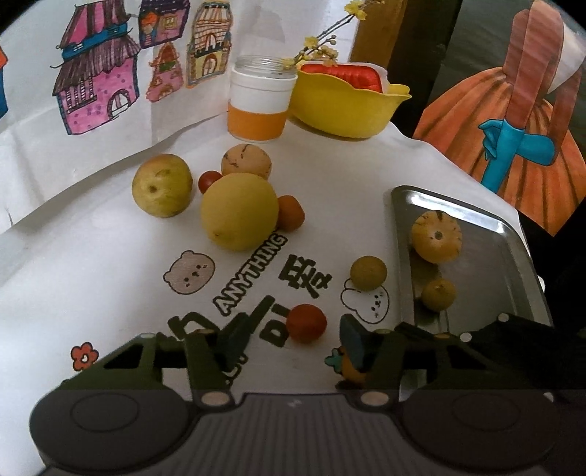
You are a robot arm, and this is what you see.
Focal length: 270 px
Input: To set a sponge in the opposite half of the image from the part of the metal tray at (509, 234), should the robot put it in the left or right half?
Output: left
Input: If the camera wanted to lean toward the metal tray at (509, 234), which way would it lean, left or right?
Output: right
